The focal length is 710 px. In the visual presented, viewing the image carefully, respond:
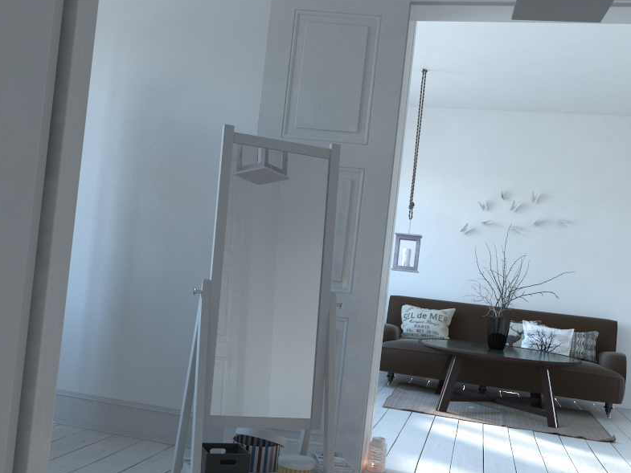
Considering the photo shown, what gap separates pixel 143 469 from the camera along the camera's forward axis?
3.15 m

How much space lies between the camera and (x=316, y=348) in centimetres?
279

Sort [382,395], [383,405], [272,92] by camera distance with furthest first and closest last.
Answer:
[382,395]
[383,405]
[272,92]

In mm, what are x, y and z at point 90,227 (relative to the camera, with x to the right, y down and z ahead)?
(-1229, -48, 3860)

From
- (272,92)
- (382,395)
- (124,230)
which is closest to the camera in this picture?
(272,92)

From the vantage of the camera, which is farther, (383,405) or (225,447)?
(383,405)

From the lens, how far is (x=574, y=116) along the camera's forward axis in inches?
283

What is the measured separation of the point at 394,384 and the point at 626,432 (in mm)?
2050

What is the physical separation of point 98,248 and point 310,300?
1.57 meters

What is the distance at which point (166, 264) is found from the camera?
3.74m

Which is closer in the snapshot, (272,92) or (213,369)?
(213,369)

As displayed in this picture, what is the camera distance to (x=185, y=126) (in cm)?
378

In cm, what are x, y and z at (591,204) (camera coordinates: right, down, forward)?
(269, -31, 708)

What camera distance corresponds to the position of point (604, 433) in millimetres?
5367

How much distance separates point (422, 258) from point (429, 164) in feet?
3.20

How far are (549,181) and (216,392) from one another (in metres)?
5.41

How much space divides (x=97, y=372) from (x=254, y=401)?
1470 millimetres

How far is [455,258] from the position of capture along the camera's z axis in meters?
7.32

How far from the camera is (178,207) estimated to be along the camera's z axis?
3.75m

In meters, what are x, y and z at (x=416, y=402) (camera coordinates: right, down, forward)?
(0.82, 1.34, 5.73)

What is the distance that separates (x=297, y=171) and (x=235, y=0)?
1390mm

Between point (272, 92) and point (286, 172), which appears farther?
point (272, 92)

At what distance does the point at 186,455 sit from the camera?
345 centimetres
